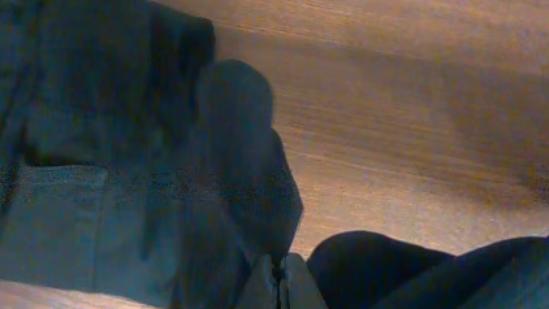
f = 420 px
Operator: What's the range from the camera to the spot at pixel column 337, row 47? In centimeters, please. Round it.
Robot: 37 cm
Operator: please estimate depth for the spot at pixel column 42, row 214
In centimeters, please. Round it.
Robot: 28 cm
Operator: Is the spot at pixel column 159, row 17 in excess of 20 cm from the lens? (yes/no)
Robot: yes
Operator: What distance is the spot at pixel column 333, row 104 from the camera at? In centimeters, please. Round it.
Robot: 36 cm
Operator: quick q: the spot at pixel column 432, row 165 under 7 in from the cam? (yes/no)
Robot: no
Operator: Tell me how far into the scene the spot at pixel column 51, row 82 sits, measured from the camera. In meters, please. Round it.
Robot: 0.28 m
